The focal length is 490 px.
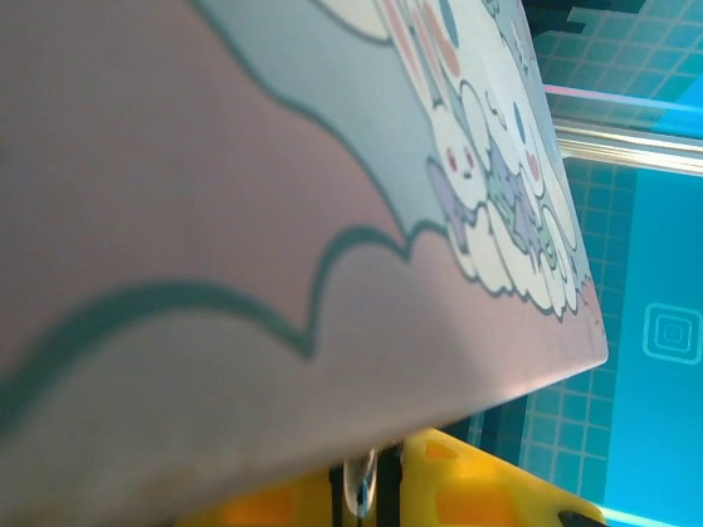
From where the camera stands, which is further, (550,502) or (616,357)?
(616,357)

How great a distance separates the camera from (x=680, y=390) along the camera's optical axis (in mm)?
631

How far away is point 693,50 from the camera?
0.545 m

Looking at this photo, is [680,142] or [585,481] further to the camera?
[680,142]

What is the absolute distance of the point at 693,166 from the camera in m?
0.693

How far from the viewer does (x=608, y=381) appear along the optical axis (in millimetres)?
643

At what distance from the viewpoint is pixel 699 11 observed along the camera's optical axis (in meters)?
0.498

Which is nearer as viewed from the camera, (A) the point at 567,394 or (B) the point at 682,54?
(B) the point at 682,54

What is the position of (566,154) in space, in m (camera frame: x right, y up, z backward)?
(0.320, 0.163, -0.723)

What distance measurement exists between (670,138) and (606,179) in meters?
0.098

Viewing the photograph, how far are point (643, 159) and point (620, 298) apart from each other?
209 mm

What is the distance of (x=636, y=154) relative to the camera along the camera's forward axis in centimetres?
70.2

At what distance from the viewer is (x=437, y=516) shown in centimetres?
6.1

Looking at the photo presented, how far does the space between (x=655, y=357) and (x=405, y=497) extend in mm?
712

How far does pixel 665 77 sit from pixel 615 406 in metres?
0.421

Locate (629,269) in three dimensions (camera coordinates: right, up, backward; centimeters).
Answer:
(39.2, -0.9, -67.9)

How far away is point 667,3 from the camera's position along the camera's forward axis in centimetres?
49.5

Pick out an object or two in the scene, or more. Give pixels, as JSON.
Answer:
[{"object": "tin", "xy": [210, 224]}]
